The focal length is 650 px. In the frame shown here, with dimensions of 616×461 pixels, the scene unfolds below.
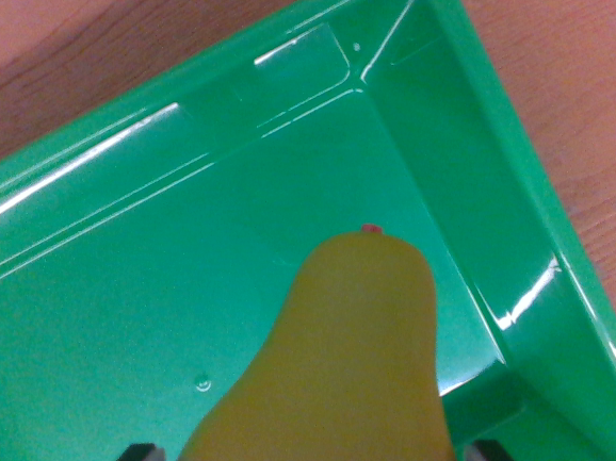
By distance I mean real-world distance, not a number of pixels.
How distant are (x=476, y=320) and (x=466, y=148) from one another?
14.6 centimetres

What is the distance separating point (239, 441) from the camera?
11.5 centimetres

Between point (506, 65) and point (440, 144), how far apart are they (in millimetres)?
99

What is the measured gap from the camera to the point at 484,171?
289mm

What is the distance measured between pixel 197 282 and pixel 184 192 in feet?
0.180

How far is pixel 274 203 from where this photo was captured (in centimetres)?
38.7

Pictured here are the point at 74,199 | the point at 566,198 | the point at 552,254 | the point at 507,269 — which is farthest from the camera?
the point at 566,198

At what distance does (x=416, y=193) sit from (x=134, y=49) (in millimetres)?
183

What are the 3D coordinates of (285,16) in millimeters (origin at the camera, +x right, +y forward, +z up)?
(-9, 251, 82)

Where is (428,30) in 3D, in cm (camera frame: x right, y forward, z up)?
(5.0, 26.8, 8.2)

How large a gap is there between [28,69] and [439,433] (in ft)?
1.114

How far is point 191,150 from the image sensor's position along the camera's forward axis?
0.376m

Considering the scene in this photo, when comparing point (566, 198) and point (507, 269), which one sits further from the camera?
point (566, 198)

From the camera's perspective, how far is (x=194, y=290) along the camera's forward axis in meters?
0.392

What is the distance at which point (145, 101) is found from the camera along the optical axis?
0.254 meters

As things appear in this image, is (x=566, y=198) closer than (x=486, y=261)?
No

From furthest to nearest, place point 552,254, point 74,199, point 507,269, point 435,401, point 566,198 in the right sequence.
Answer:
point 566,198
point 74,199
point 507,269
point 552,254
point 435,401

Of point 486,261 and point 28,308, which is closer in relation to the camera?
point 486,261

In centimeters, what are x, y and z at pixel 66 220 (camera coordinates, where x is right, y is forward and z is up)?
(-13.9, 37.9, 0.5)

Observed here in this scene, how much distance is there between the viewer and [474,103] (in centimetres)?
26.3

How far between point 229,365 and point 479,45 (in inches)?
9.45

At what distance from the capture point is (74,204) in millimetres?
372

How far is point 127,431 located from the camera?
402mm
